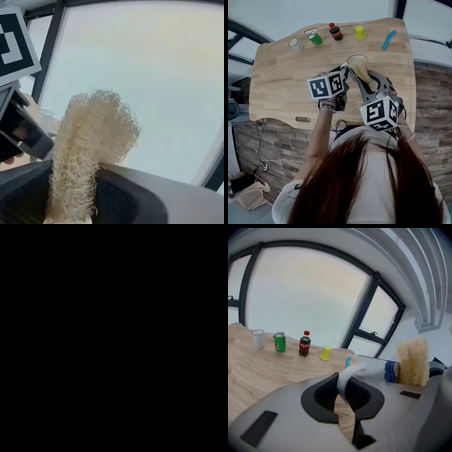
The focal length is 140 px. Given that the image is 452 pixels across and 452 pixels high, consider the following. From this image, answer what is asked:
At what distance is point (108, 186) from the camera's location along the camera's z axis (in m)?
0.083

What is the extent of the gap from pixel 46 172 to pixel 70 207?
0.100ft

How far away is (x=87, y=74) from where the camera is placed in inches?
44.77

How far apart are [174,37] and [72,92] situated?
0.900m

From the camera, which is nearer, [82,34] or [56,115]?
[82,34]

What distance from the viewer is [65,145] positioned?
95mm

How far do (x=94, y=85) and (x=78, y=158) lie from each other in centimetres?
104.1

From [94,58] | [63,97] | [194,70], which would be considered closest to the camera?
[194,70]

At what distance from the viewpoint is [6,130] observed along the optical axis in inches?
4.26

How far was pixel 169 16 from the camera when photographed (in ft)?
2.713

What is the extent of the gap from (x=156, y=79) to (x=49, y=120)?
26.89 inches

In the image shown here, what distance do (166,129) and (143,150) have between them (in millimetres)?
199

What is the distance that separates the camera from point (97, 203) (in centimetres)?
9.3

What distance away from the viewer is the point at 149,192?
7.0 cm

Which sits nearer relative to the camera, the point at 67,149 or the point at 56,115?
the point at 67,149

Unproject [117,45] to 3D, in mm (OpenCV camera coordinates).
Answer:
(57, -493, 1006)

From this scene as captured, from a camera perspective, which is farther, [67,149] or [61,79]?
[61,79]

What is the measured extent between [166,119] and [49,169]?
86.9 centimetres

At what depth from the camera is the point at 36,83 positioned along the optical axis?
1377mm

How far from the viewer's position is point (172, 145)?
86.6cm

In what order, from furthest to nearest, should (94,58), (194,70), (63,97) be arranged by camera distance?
(63,97)
(94,58)
(194,70)

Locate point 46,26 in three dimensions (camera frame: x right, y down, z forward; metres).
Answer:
(-0.763, -1.060, 1.408)

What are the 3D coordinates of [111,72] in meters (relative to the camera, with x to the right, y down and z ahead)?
(0.004, -0.290, 1.033)
